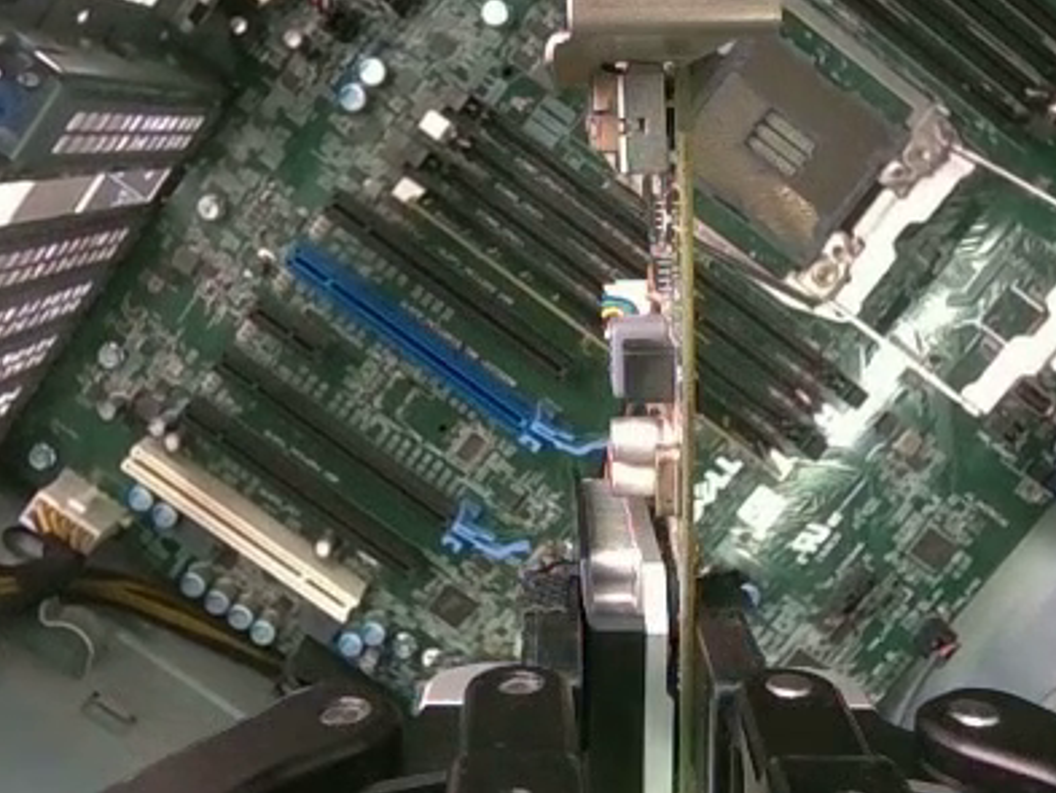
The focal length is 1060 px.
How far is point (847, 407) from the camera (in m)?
0.33
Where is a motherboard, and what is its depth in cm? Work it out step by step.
Position in the image: (350, 326)
Edges: (263, 3), (996, 565)
Size in the image = sqrt((996 - 263)^2 + (565 - 3)^2) = 924 px
True size ≈ 29.2 cm
Depth = focal length * true size / size in the image = 1060 * 29.2 / 924 = 33.5 cm
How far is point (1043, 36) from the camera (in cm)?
31.6
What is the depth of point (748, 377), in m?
0.33
